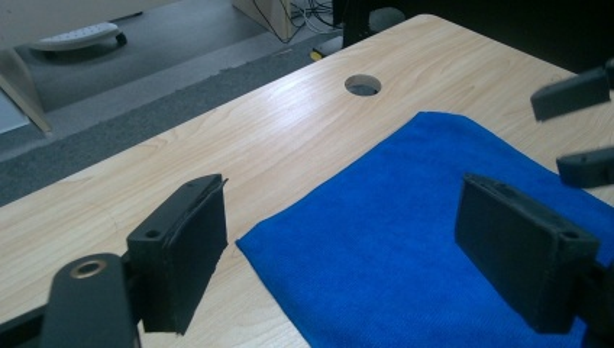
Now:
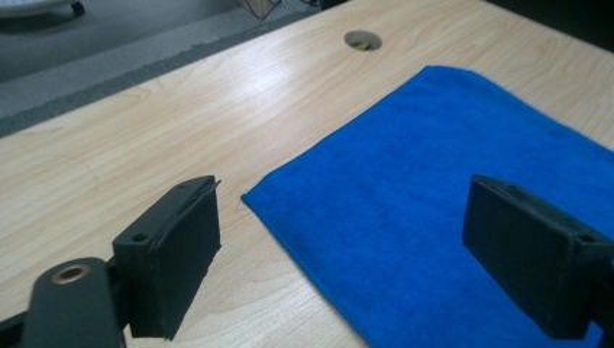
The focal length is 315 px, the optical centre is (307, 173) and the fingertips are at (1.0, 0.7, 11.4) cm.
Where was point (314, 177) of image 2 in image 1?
[303, 226]
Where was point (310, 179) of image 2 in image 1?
[298, 227]
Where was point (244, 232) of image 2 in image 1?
[235, 279]
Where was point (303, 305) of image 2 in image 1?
out of view
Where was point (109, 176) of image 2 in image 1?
[126, 223]
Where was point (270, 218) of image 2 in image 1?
[257, 263]
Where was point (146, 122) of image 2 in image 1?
[161, 171]
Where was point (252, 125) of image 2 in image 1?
[252, 174]
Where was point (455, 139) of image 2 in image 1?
[441, 189]
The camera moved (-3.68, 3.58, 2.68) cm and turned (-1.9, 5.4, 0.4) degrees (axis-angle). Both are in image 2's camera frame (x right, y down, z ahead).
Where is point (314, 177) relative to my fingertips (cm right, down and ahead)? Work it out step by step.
In image 1: (303, 226)
Lens distortion: small
With the camera's turn undone = (303, 226) rotated by (1.9, -5.4, -0.4) degrees = (274, 216)
Shift in x = 274 − 314 = -40 px
Pixels from centre = 274 − 307 = -33 px
Depth = (focal length × move right − pixels from centre × move ahead) ÷ shift = (315 × (-3.68) − (-33) × 2.68) ÷ (-40) = (-1159.2 − (-88.44)) ÷ (-40) = -1070.76 ÷ (-40) = 26.8 cm
Right of the camera = (x − centre x) × depth ÷ focal length = (314 − 307) × 26.8 ÷ 315 = 0.6 cm
Down from the camera = (y − centre y) × depth ÷ focal length = (177 − 173) × 26.8 ÷ 315 = 0.3 cm
Offset = (right, down, depth) − fingertips = (0.6, 0.3, 26.8) − (1.0, 0.7, 11.4) = (-0.4, -0.4, 15.4) cm
If I closed now, would that point be between the fingertips? no
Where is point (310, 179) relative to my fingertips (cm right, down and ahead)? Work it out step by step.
In image 1: (298, 227)
Lens distortion: small
With the camera's turn undone = (298, 227) rotated by (1.9, -5.4, -0.4) degrees = (269, 217)
Shift in x = 269 − 310 = -41 px
Pixels from centre = 269 − 307 = -38 px
Depth = (focal length × move right − pixels from centre × move ahead) ÷ shift = (315 × (-3.68) − (-38) × 2.68) ÷ (-41) = (-1159.2 − (-101.84)) ÷ (-41) = -1057.36 ÷ (-41) = 25.8 cm
Right of the camera = (x − centre x) × depth ÷ focal length = (310 − 307) × 25.8 ÷ 315 = 0.2 cm
Down from the camera = (y − centre y) × depth ÷ focal length = (179 − 173) × 25.8 ÷ 315 = 0.5 cm
Offset = (right, down, depth) − fingertips = (0.2, 0.5, 25.8) − (1.0, 0.7, 11.4) = (-0.8, -0.2, 14.4) cm
If I closed now, would that point be between the fingertips? no
